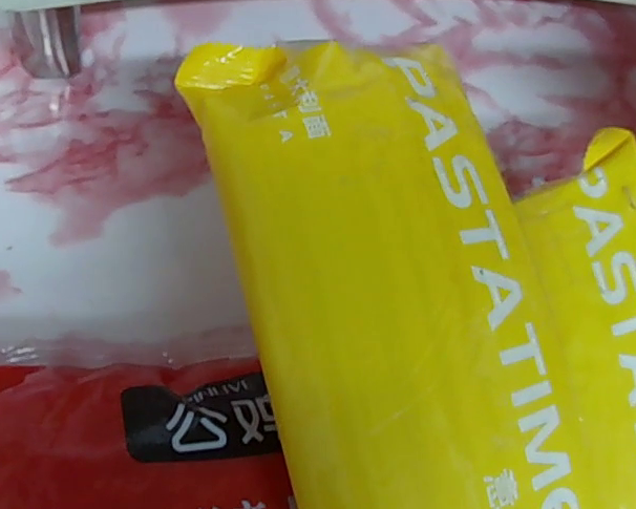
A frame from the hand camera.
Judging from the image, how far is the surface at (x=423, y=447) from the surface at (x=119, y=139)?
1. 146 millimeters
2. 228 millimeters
1
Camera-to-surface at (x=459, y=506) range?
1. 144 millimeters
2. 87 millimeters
1
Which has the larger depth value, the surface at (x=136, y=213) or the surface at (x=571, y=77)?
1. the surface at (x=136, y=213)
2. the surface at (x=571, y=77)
2
